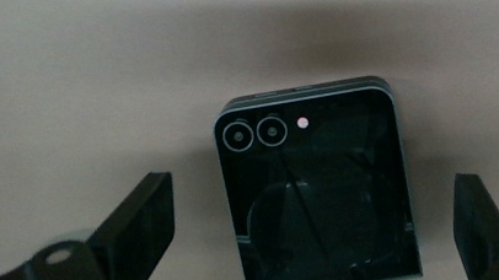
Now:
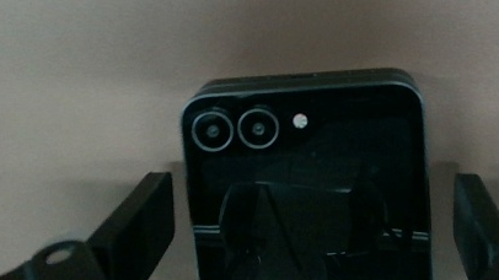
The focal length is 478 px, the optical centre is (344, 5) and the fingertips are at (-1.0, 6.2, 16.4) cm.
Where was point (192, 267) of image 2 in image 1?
[234, 255]
